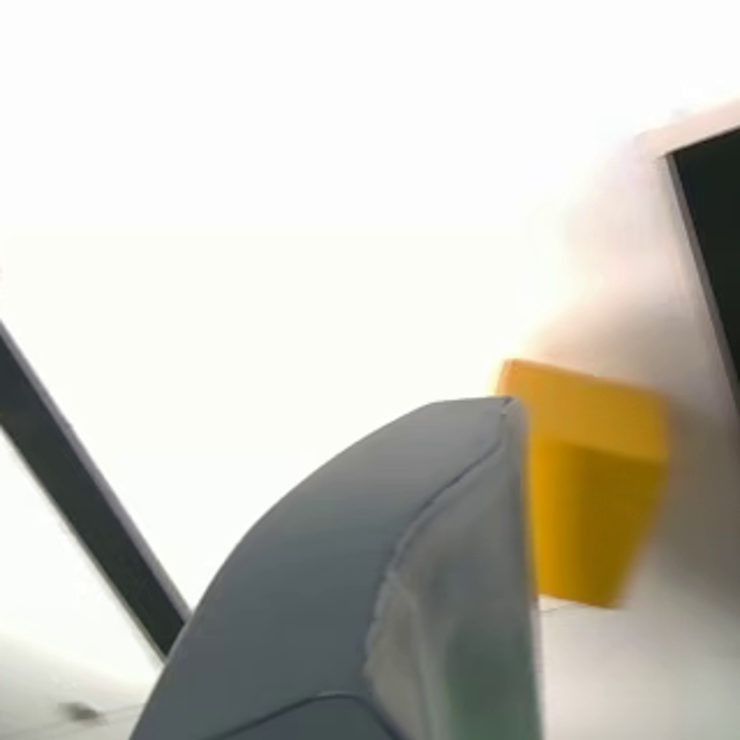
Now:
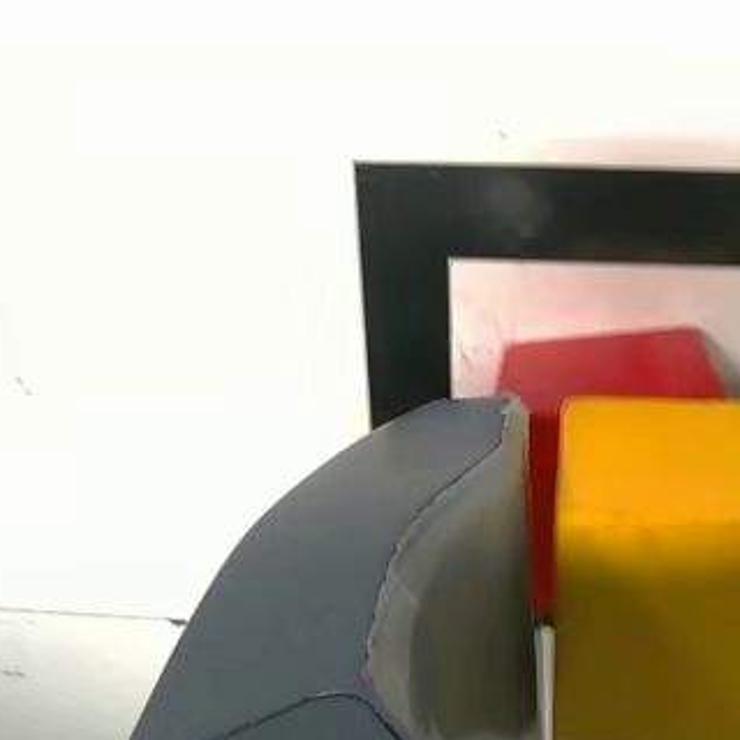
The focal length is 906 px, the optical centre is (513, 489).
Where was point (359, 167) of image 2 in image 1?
[675, 155]
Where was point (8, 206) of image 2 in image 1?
[397, 296]
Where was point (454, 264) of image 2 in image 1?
out of view
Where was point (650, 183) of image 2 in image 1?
out of view
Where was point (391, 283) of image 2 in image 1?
[720, 244]
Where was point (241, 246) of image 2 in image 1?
[588, 259]
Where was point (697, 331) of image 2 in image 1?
out of view
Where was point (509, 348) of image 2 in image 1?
out of view
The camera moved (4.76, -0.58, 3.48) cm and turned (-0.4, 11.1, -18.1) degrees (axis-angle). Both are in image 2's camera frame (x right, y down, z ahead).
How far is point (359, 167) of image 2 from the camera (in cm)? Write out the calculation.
Same point in image 1: (675, 155)
Lens distortion: small
Corrected for the turn = (675, 155) rotated by (0.4, -11.1, 18.1) degrees = (595, 195)
Parallax in x = 595 - 359 = 236 px
Pixels from centre = 595 - 513 = 82 px
Depth = (focal length * move right - pixels from centre * move ahead) / parallax = (906 * 4.76 - 82 * 3.48) / 236 = (4312.56 - 285.36) / 236 = 4027.2 / 236 = 17.1 cm
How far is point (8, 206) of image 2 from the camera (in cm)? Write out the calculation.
Same point in image 1: (397, 296)
Lens distortion: small
Corrected for the turn = (397, 296) rotated by (0.4, -11.1, 18.1) degrees = (285, 226)
Parallax in x = 285 - 8 = 277 px
Pixels from centre = 285 - 513 = -228 px
Depth = (focal length * move right - pixels from centre * move ahead) / parallax = (906 * 4.76 - (-228) * 3.48) / 277 = (4312.56 - (-793.44)) / 277 = 5106 / 277 = 18.4 cm
